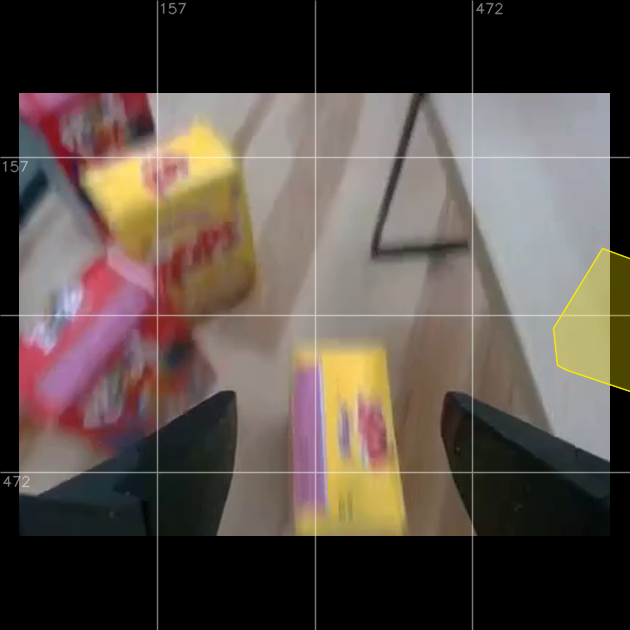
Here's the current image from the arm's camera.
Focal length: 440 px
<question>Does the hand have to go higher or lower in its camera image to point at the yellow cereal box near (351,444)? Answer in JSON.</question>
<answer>{"result": "down"}</answer>
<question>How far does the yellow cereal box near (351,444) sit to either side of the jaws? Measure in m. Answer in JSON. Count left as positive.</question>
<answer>{"left_m": -0.009}</answer>
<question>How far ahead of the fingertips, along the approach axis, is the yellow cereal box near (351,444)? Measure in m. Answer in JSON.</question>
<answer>{"result_m": 0.046}</answer>
